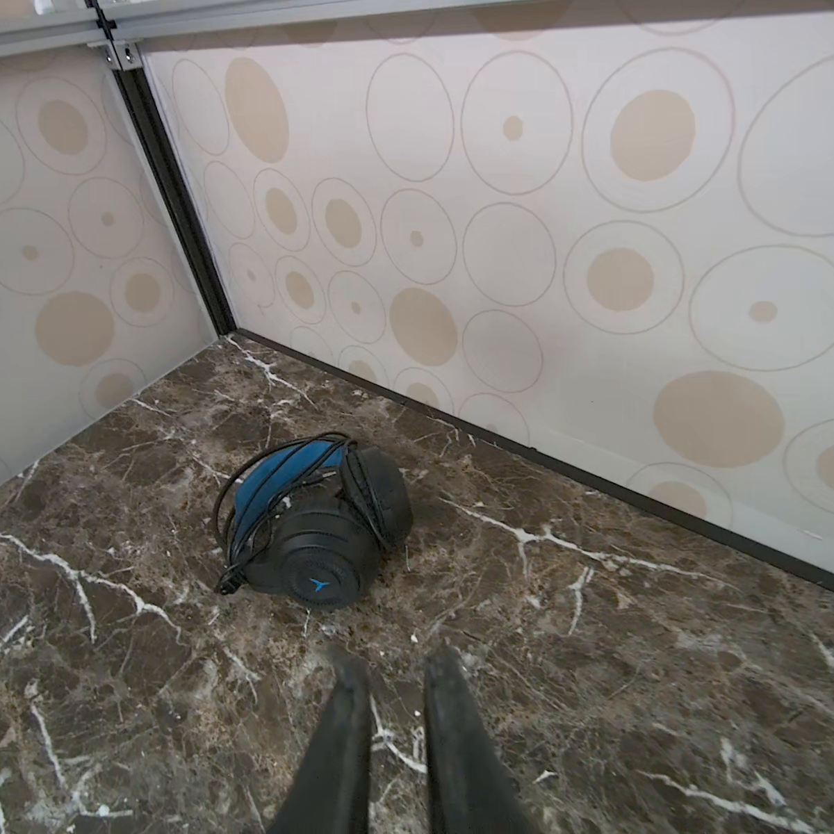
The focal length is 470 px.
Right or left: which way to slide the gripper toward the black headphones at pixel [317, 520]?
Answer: Left
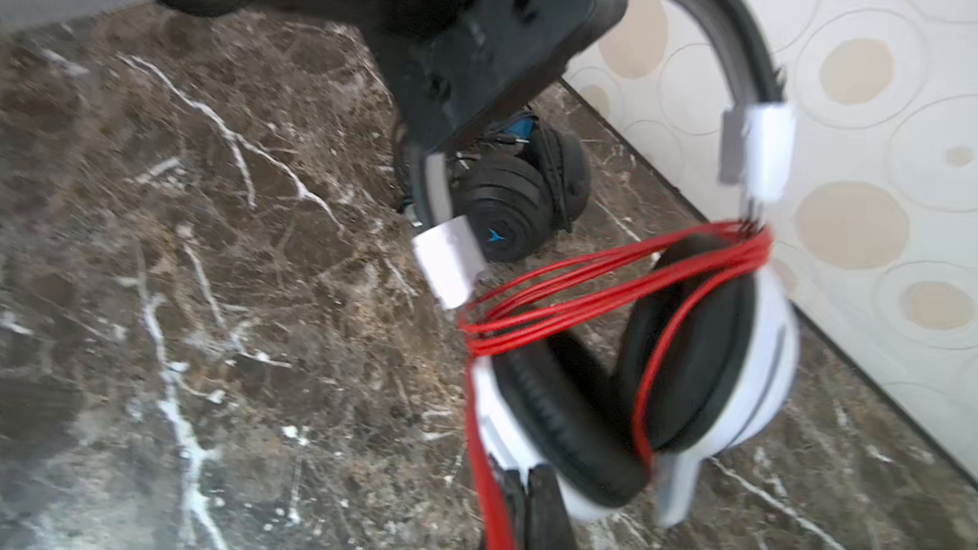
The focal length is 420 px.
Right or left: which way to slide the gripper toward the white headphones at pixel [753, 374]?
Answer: Right
